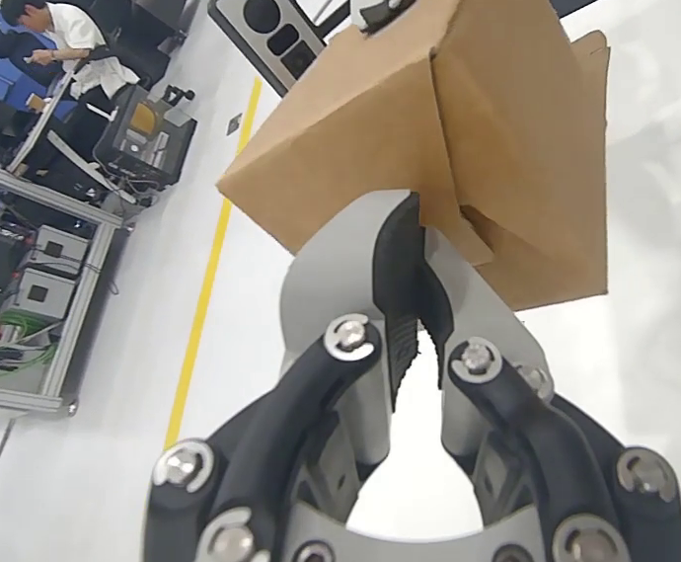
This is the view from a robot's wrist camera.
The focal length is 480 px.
Is the surface at (x=145, y=8) or the surface at (x=79, y=336) the nearer one?
[A] the surface at (x=145, y=8)
[B] the surface at (x=79, y=336)
=> B
Is the surface at (x=568, y=187) or the surface at (x=636, y=292) the nearer one?
[A] the surface at (x=636, y=292)
[B] the surface at (x=568, y=187)
=> B
Is the surface at (x=150, y=453) or the surface at (x=314, y=382) the nearer one?
[A] the surface at (x=150, y=453)
[B] the surface at (x=314, y=382)
=> B
Tell me the distance from the camera to the surface at (x=273, y=415).
[A] 24.7 cm
[B] 14.1 cm
[C] 43.3 cm
[D] 8.1 cm
=> D
Give me the direct distance from the surface at (x=79, y=336) to the surface at (x=145, y=8).
[A] 53.8 cm
[B] 117.5 cm
[C] 24.6 cm
[D] 256.8 cm
=> D
Compute the norm of the vector from the surface at (x=150, y=453) to the surface at (x=636, y=292).
[A] 147.1 cm
[B] 221.2 cm
=> B
